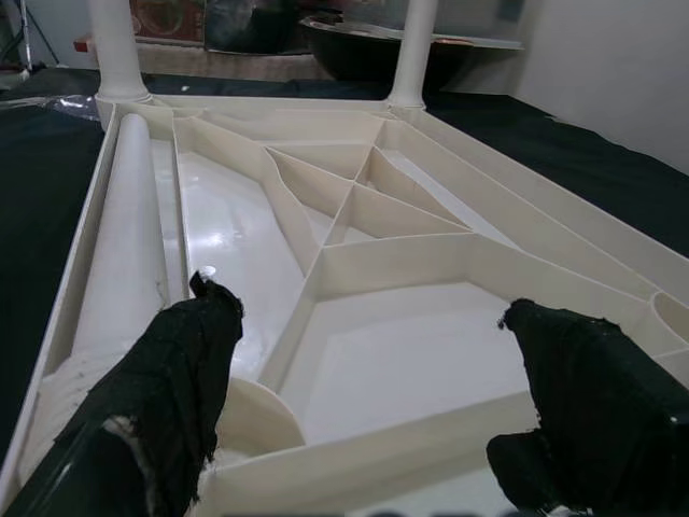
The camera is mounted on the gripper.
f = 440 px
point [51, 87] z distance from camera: 0.57 m
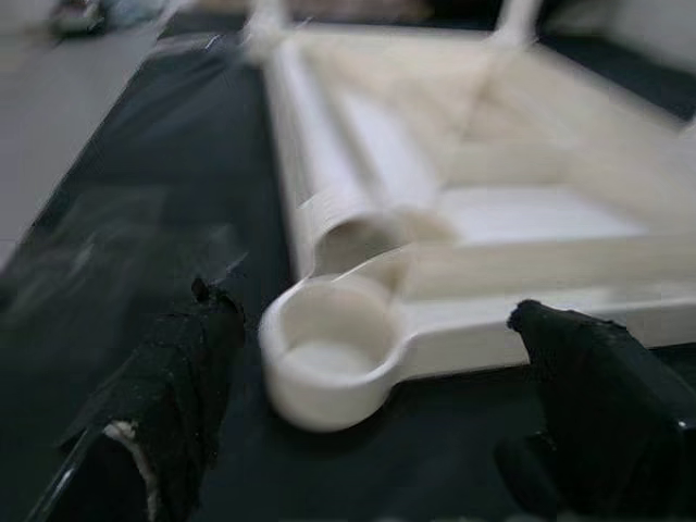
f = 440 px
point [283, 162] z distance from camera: 0.34 m
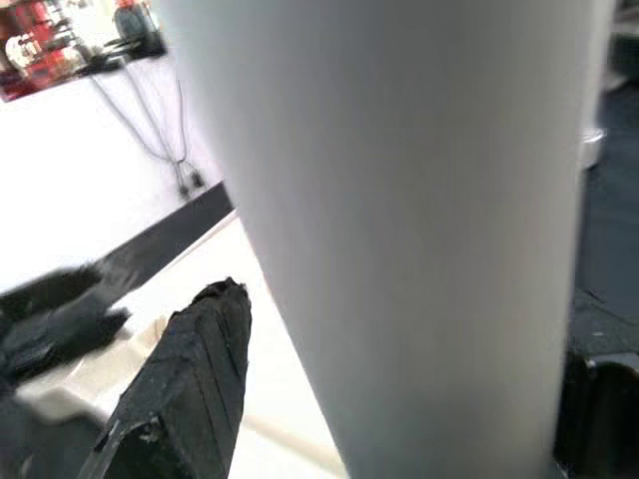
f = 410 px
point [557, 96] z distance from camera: 0.04 m
